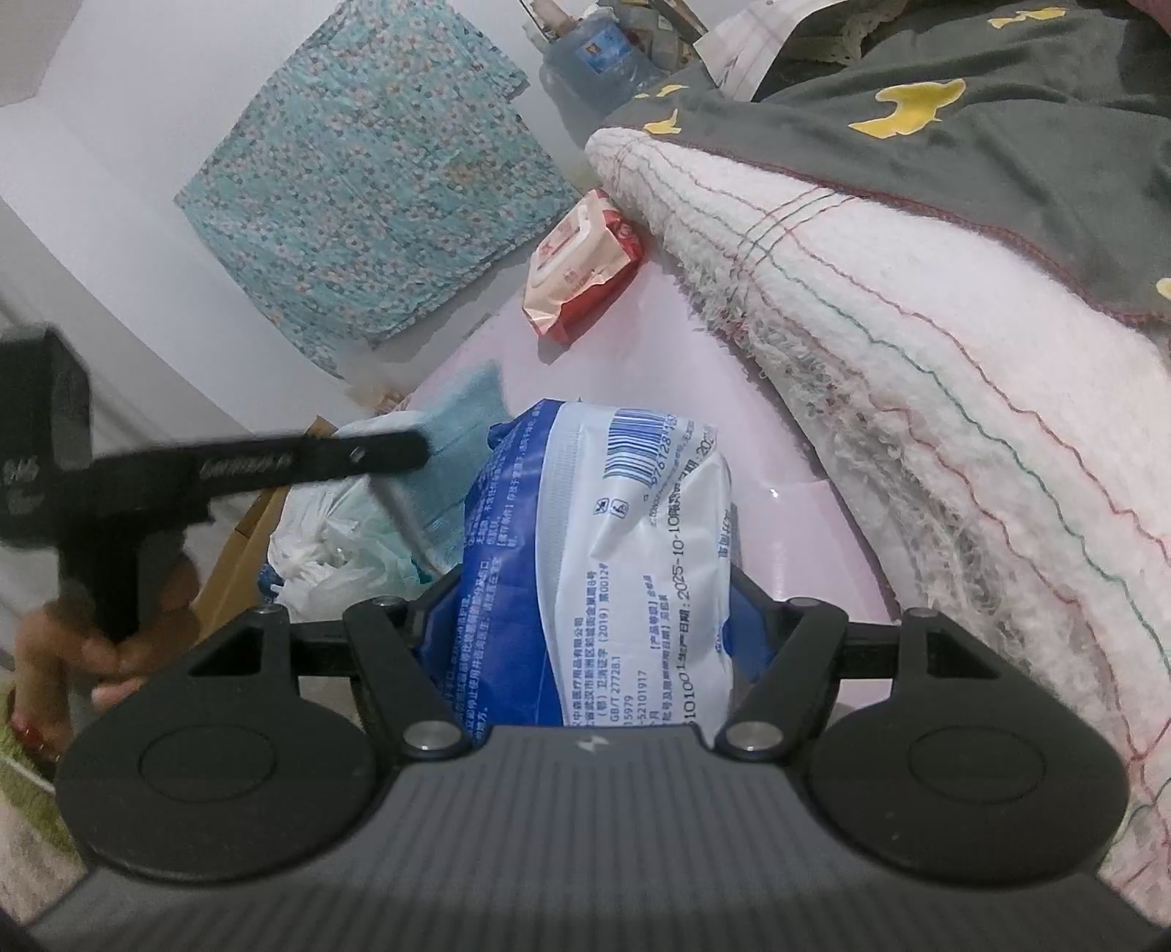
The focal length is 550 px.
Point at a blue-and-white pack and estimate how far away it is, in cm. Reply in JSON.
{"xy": [599, 517], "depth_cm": 11.8}
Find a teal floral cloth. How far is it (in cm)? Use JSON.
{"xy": [380, 170], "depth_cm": 161.4}
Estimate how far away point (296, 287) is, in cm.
175.9
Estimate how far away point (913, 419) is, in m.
0.14
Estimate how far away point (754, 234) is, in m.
0.25
